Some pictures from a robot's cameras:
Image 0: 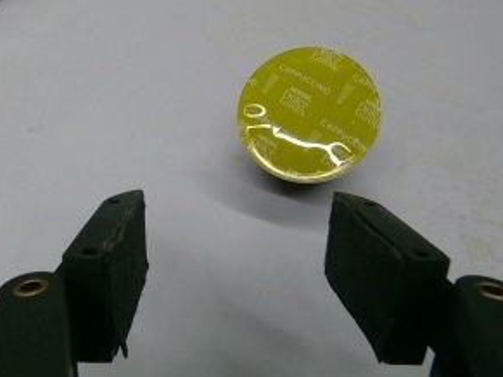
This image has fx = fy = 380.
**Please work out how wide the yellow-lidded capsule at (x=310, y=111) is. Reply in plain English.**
Just about 5.2 centimetres.

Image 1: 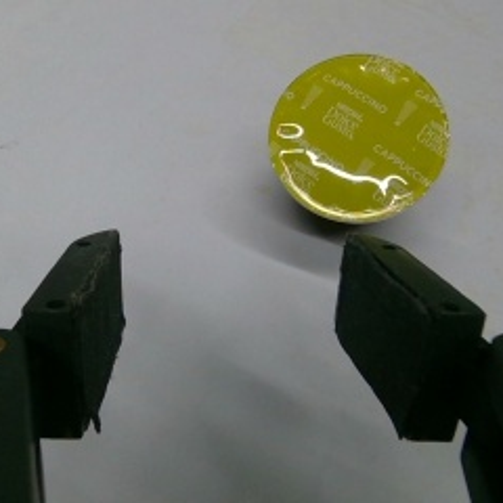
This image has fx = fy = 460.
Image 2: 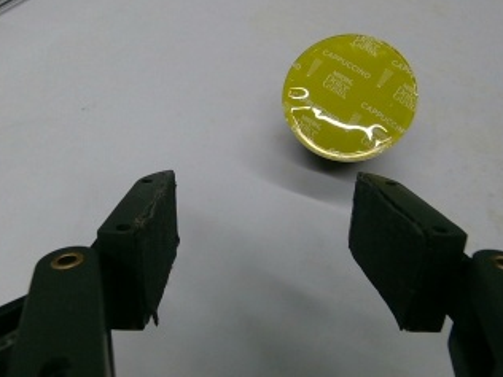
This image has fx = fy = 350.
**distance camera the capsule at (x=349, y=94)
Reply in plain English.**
Depth: 13.8 centimetres.

